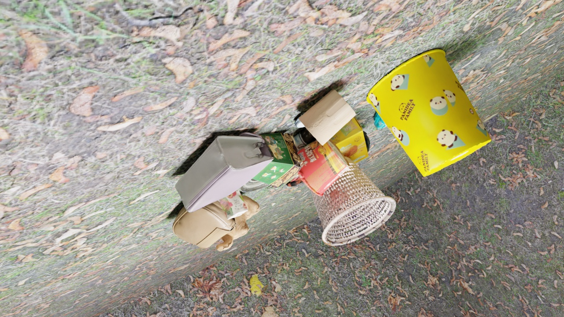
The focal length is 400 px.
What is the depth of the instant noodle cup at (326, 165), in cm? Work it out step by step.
Edges: (299, 149), (333, 182)
True size: about 12.4 cm
Apparent size = sqrt((333 - 299)^2 + (182 - 149)^2) = 47 px
Depth = focal length * true size / apparent size = 400 * 12.4 / 47 = 105.5 cm
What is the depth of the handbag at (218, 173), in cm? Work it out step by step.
Edges: (181, 200), (261, 138)
True size: about 23.0 cm
Apparent size = sqrt((261 - 181)^2 + (200 - 138)^2) = 101 px
Depth = focal length * true size / apparent size = 400 * 23.0 / 101 = 91.1 cm
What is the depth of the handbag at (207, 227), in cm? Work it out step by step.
Edges: (178, 237), (217, 201)
True size: about 15.7 cm
Apparent size = sqrt((217 - 178)^2 + (237 - 201)^2) = 53 px
Depth = focal length * true size / apparent size = 400 * 15.7 / 53 = 118.5 cm
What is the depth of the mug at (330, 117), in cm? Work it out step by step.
Edges: (310, 132), (345, 100)
True size: about 11.0 cm
Apparent size = sqrt((345 - 310)^2 + (132 - 100)^2) = 47 px
Depth = focal length * true size / apparent size = 400 * 11.0 / 47 = 93.6 cm
